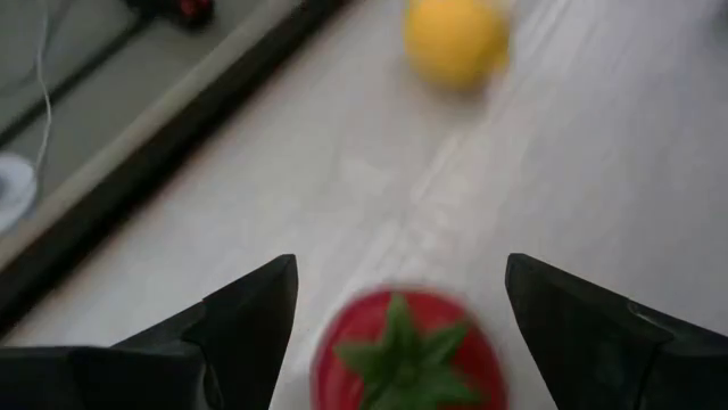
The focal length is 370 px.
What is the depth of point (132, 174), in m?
0.198
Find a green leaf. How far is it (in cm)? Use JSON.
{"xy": [444, 341], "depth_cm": 10.7}
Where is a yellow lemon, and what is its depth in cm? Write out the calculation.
Pixel: (456, 29)
Edge pixels: (405, 44), (507, 44)
Size in the image = 507 − 405 = 102 px
Actual size ≈ 5.7 cm
Depth = focal length × actual size / size in the image = 370 × 5.7 / 102 = 20.7 cm
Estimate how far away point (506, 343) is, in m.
0.168
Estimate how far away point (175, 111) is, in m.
0.208
